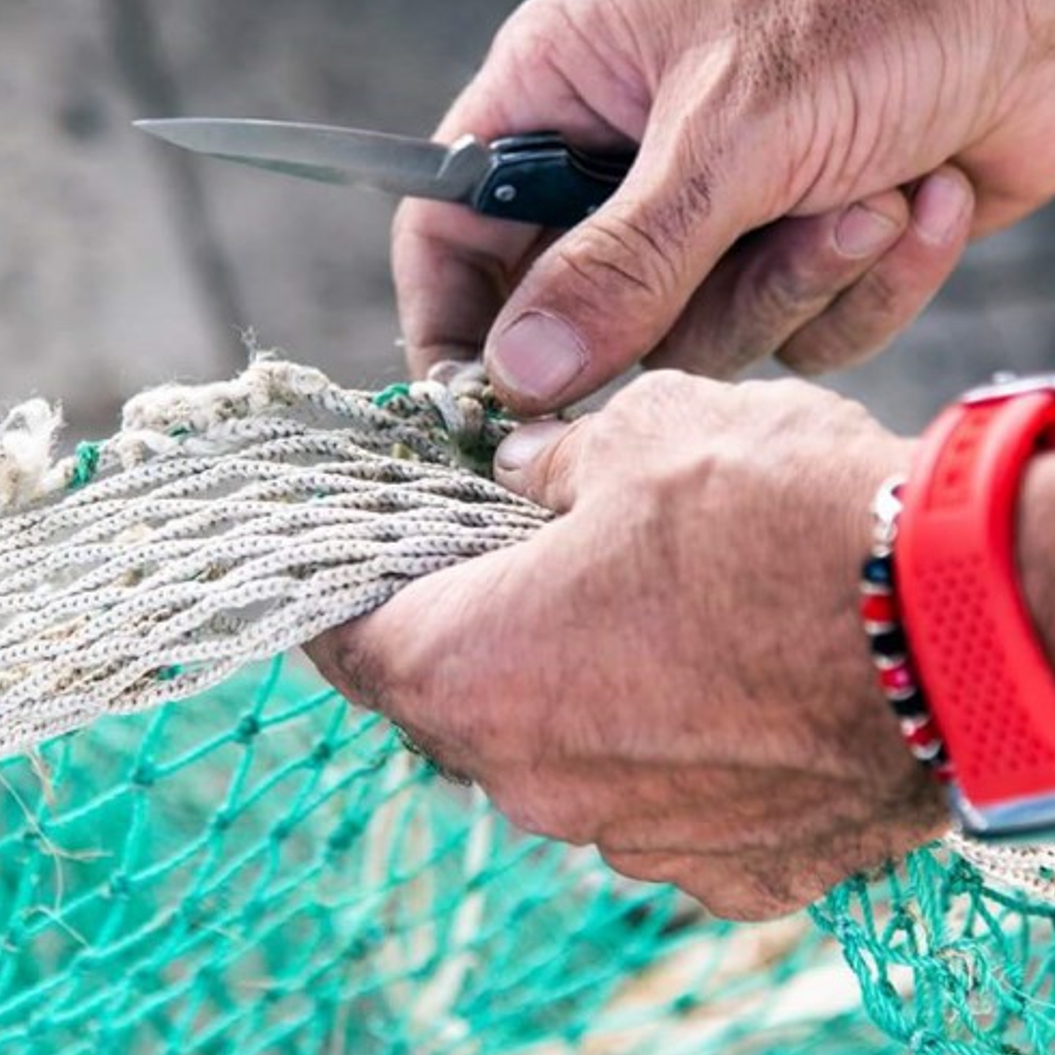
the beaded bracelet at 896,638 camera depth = 51 centimeters
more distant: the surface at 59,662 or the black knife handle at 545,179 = the black knife handle at 545,179
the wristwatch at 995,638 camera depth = 50 centimeters
